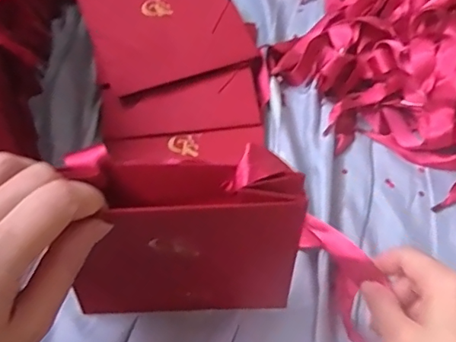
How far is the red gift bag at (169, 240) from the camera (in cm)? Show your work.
Edge pixels: (65, 175), (301, 175)
Physical size ≈ 13.8 cm
Apparent size = 301 - 65 = 236 px
Focal length ≈ 510 px
Distance = focal length * physical size / apparent size = 510 * 13.8 / 236 = 29.8 cm
